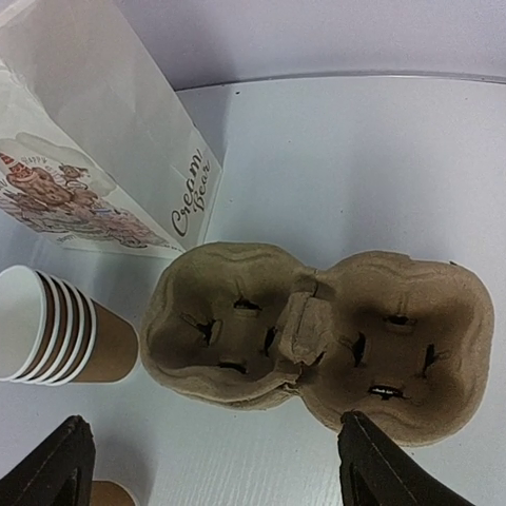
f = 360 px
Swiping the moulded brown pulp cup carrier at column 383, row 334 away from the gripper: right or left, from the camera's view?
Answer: right
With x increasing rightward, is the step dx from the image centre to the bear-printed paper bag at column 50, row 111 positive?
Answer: no
